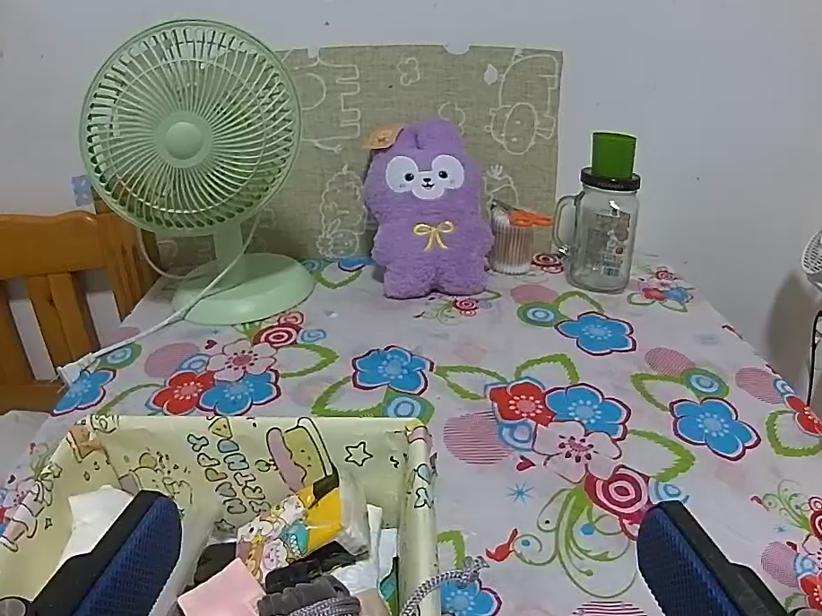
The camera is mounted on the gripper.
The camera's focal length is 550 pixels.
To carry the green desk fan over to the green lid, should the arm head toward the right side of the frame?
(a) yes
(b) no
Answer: (a)
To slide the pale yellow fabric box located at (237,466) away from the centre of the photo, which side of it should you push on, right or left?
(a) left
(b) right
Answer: (b)
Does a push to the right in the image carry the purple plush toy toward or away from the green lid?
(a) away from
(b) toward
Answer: (b)
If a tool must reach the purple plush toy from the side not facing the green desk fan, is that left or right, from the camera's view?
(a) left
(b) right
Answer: (b)
